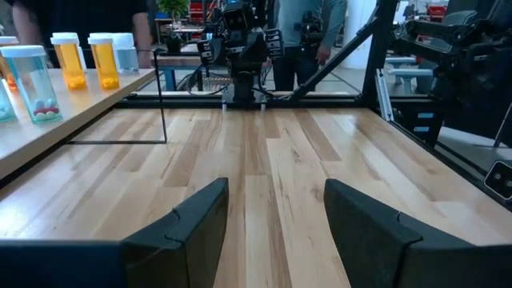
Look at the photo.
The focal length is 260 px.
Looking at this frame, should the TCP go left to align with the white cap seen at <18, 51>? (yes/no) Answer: Yes.
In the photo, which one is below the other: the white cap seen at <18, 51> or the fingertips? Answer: The fingertips.
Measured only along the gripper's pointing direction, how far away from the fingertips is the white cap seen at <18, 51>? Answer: 11.3 cm.
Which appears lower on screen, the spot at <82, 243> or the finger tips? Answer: The spot at <82, 243>.
